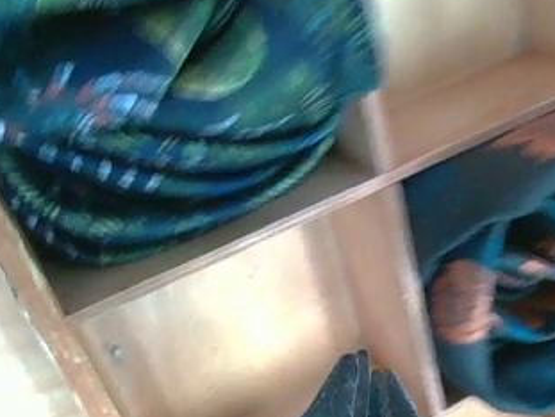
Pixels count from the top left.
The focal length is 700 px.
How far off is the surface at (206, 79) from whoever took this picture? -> around 5.7in
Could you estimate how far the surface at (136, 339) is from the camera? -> around 8.3in
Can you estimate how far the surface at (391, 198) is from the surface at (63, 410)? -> around 4.6in
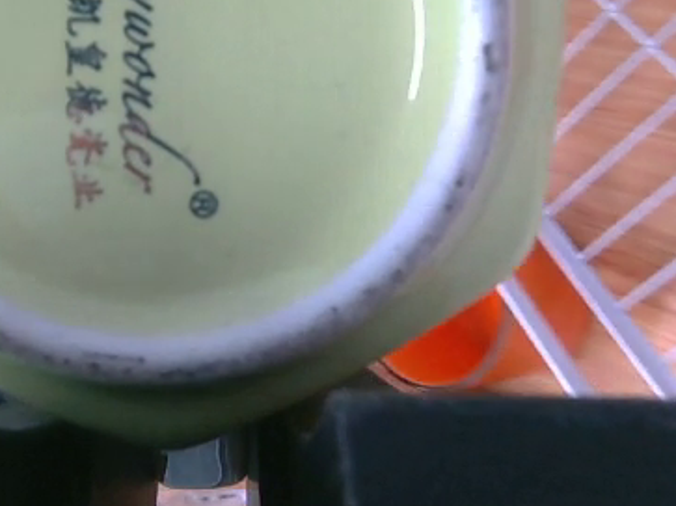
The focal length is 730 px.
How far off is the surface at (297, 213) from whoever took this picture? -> around 2.7in
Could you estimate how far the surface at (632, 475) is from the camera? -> around 1.4in
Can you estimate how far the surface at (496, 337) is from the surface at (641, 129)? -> around 5.2in
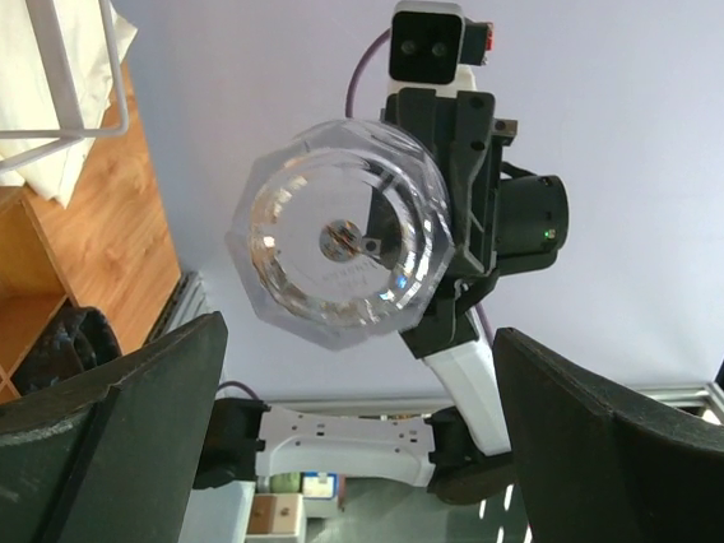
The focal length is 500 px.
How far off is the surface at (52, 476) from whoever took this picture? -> around 2.6in
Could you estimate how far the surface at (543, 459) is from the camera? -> around 4.1in
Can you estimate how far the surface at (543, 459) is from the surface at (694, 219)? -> around 31.8in
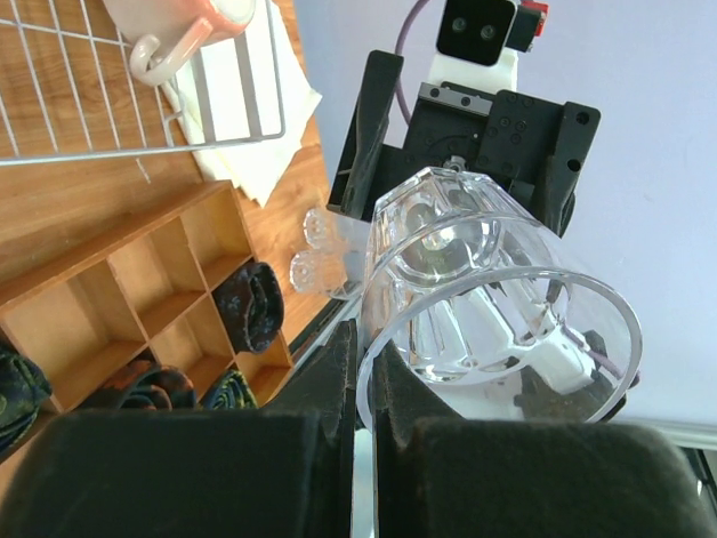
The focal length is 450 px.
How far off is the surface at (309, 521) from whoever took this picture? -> around 1.5in
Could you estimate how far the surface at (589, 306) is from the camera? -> around 5.7in
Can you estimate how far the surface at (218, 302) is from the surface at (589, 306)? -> around 15.1in
